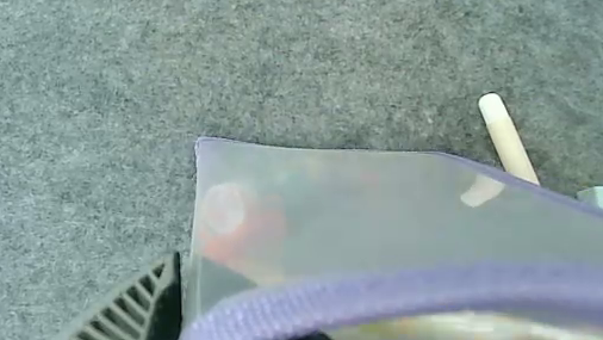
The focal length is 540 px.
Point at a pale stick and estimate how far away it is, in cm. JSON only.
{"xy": [503, 137], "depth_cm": 27.6}
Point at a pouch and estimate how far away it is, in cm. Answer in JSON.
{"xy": [358, 218], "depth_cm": 26.0}
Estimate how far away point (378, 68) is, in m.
0.299
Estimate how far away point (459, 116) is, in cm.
29.1
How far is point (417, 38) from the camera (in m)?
0.303
